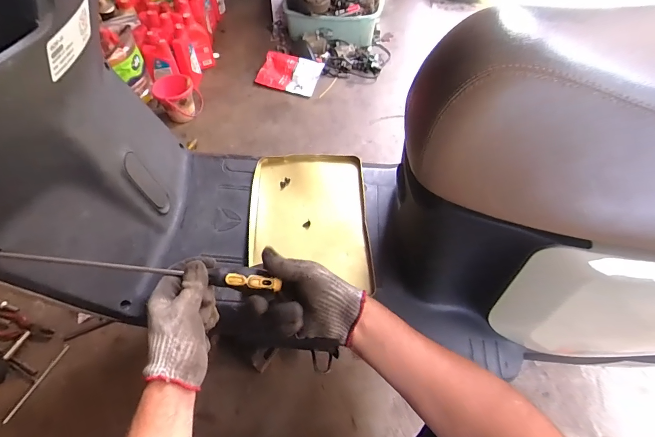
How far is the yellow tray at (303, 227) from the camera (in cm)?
65.1
